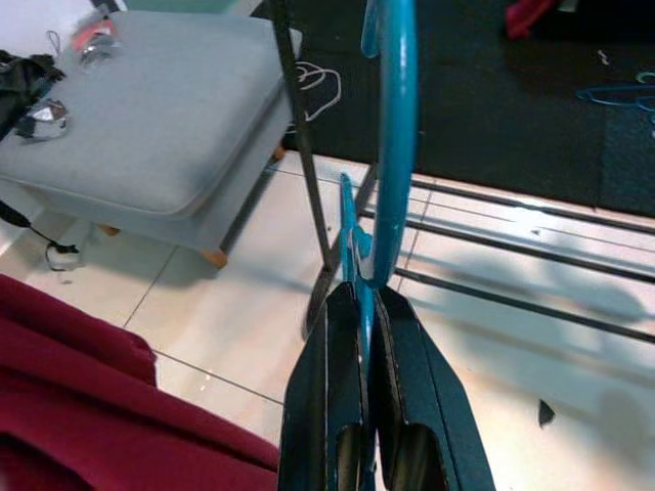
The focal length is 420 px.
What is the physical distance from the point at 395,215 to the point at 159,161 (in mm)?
733

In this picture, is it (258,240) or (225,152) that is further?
(258,240)

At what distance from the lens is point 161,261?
3.453ft

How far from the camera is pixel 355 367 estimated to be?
0.239ft

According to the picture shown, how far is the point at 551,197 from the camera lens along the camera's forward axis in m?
1.006

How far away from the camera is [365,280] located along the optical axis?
74 millimetres

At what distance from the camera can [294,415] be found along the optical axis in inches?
2.65

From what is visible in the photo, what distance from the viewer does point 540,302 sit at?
0.864 m

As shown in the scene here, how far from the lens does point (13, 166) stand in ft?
2.577

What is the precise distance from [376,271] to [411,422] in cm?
2.5

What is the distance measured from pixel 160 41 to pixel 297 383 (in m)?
1.042

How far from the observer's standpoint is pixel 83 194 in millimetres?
740

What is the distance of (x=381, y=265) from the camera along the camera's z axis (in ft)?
0.225

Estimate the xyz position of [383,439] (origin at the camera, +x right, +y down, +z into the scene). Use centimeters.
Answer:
(0.9, 3.4, 7.1)

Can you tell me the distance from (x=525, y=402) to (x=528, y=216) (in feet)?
1.430

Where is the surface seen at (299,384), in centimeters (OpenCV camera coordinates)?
(-0.5, 2.5, 7.2)

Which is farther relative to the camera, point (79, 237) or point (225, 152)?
point (79, 237)

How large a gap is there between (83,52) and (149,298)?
0.571 meters

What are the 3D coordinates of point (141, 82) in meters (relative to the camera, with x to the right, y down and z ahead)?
(-0.385, -0.322, 0.839)

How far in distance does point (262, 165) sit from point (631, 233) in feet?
2.767
